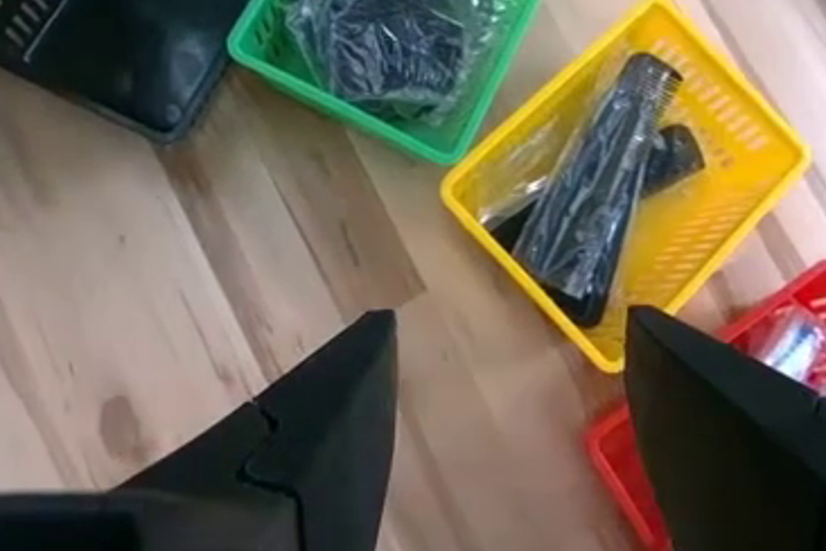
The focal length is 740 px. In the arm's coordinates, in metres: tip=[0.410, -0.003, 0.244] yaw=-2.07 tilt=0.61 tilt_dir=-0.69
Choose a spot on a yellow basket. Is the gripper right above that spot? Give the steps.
Yellow basket: pixel (700, 215)
Spot straight below the gripper: (405, 373)
Gap right in the picture ≈ 0.152 m
Gap up in the picture ≈ 0.079 m
Picture right, in the arm's axes = (cos(yaw), sin(yaw)) = (cos(-2.07), sin(-2.07)) = (-0.479, -0.878)
Picture up, in the arm's axes = (-sin(yaw), cos(yaw)) = (0.878, -0.479)
Move = gap right × picture right + gap up × picture up = 0.152 × (-0.479, -0.878) + 0.079 × (0.878, -0.479) = (-0.003, -0.171) m
Goal = tip + move = (0.410, -0.003) + (-0.003, -0.171) = (0.407, -0.174) m
Distance to move = √((-0.003)² + (-0.171)²) = 0.171 m
Lined up (within 0.02 m)? 0.171 ≥ 0.02, so no
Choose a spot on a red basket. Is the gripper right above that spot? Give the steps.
Red basket: pixel (822, 290)
Spot straight below the gripper: (405, 373)
Gap right in the picture ≈ 0.198 m
Gap up in the picture ≈ 0.037 m
Picture right, in the arm's axes = (cos(yaw), sin(yaw)) = (cos(-2.07), sin(-2.07)) = (-0.479, -0.878)
Picture up, in the arm's axes = (-sin(yaw), cos(yaw)) = (0.878, -0.479)
Move = gap right × picture right + gap up × picture up = 0.198 × (-0.479, -0.878) + 0.037 × (0.878, -0.479) = (-0.062, -0.192) m
Goal = tip + move = (0.410, -0.003) + (-0.062, -0.192) = (0.348, -0.195) m
Distance to move = √((-0.062)² + (-0.192)²) = 0.202 m
Lined up (within 0.02 m)? 0.202 ≥ 0.02, so no
